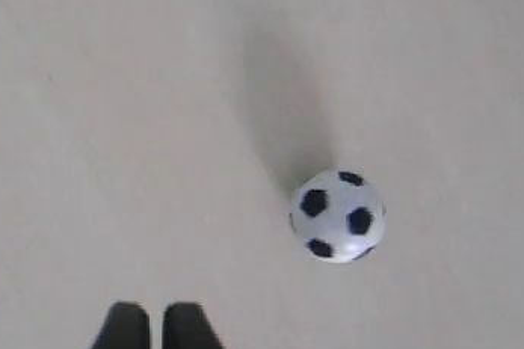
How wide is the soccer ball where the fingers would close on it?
3.5 cm
